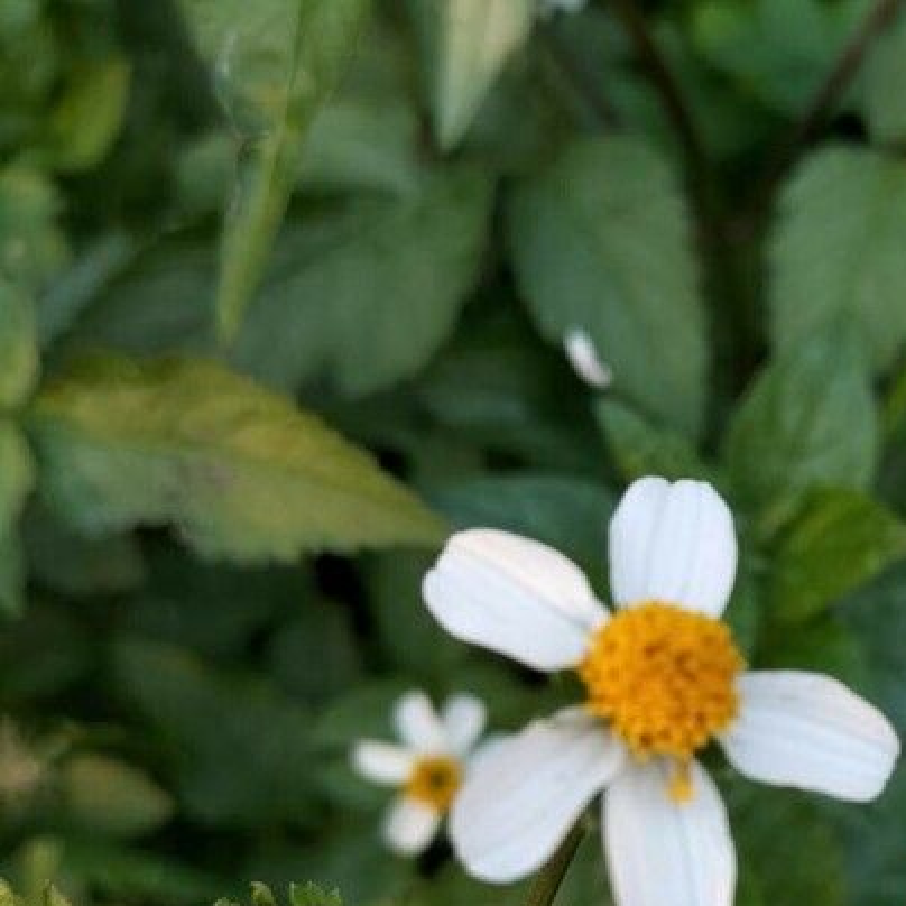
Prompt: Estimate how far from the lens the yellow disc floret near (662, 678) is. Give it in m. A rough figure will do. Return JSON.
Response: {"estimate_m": 0.17}

